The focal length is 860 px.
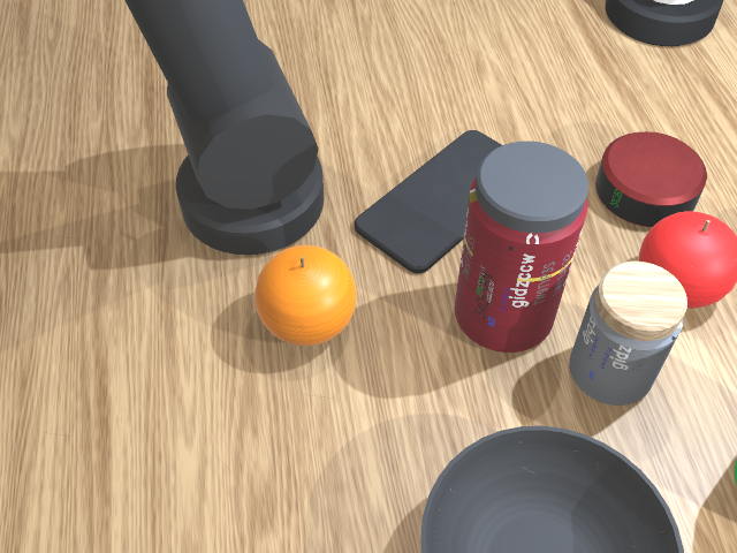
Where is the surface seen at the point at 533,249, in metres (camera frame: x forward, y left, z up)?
(0.533, -0.103, 0.017)

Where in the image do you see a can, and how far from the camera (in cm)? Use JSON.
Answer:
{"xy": [650, 177], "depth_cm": 69.5}

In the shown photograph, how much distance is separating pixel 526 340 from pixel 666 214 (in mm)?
175

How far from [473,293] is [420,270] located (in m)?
0.09

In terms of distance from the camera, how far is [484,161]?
1.787 ft

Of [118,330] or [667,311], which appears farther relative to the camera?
[118,330]

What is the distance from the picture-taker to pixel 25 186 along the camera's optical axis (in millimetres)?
738

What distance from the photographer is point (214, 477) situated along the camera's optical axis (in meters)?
0.57

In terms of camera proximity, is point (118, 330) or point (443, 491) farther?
point (118, 330)

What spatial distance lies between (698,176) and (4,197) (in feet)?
1.91

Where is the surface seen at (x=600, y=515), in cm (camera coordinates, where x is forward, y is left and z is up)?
(54.6, -14.8, -15.2)

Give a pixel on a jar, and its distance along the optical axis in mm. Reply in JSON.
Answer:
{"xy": [628, 332], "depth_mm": 537}

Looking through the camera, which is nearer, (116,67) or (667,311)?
(667,311)

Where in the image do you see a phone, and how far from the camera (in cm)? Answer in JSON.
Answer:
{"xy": [427, 205], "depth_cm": 71.3}

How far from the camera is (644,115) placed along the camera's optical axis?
792 millimetres

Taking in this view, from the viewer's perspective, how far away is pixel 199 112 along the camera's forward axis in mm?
600

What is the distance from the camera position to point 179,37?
1.774 ft

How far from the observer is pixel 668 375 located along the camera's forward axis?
24.51 inches

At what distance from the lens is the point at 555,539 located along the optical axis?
1.784ft

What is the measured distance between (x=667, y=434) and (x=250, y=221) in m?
0.34
